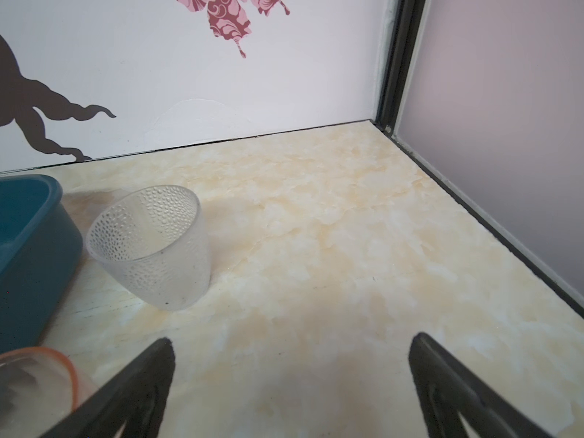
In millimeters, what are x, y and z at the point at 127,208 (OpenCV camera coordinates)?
(-126, -8, 189)

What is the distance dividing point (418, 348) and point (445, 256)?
0.18m

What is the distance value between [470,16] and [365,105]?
0.20m

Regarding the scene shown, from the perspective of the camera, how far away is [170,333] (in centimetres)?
19.6

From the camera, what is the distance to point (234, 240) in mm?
261

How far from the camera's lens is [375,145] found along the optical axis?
387 mm

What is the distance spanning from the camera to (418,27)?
1.239ft

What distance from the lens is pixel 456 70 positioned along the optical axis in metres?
0.33

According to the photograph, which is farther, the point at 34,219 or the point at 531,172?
the point at 531,172

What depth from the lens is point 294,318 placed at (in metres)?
0.20

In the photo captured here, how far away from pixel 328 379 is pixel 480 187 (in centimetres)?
31.2

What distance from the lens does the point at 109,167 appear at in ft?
1.21

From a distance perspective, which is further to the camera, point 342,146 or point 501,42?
point 342,146

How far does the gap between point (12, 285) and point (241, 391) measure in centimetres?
16.5

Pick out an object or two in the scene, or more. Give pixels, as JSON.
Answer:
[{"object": "pinkish cup", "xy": [15, 378]}, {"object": "frosted cup", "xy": [152, 247]}]

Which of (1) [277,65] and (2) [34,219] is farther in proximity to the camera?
(1) [277,65]

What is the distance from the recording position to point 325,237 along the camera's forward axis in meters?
0.26

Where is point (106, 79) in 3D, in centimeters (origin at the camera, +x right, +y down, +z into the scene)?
(-28.7, -20.2, 37.1)
